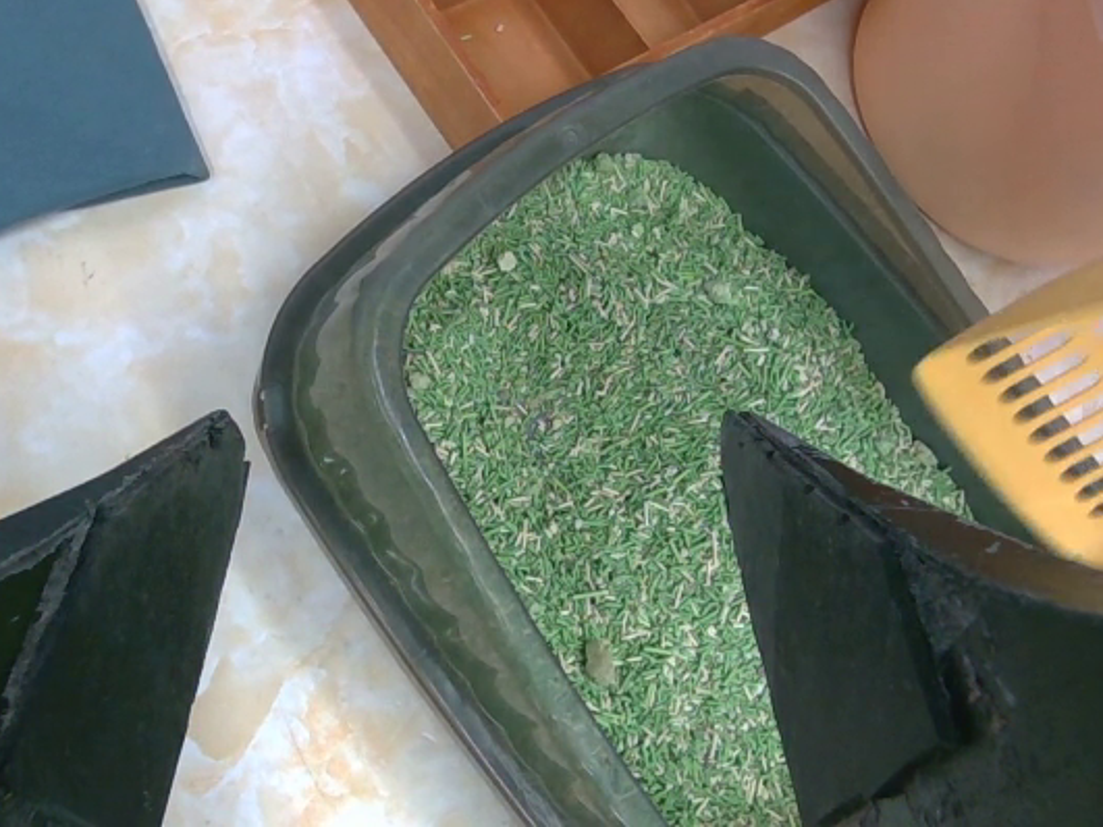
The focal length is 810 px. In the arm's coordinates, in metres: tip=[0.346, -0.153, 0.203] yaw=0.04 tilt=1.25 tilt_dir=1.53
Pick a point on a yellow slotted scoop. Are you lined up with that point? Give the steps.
Yellow slotted scoop: at (1029, 389)
Where the gripper would land if lowered straight down: (413, 506)
Gap right in the picture ≈ 0.156 m
Gap up in the picture ≈ 0.026 m
Picture right, in the arm's axes = (cos(yaw), sin(yaw)) = (cos(0.04), sin(0.04)) = (0.999, 0.040)
Picture up, in the arm's axes = (-sin(yaw), cos(yaw)) = (-0.040, 0.999)
Move = gap right × picture right + gap up × picture up = 0.156 × (0.999, 0.040) + 0.026 × (-0.040, 0.999) = (0.155, 0.032) m
Target = tip + move = (0.346, -0.153) + (0.155, 0.032) = (0.501, -0.121) m
Distance to move = √(0.155² + 0.032²) = 0.158 m
Lined up (within 0.02 m)? 0.158 ≥ 0.02, so no
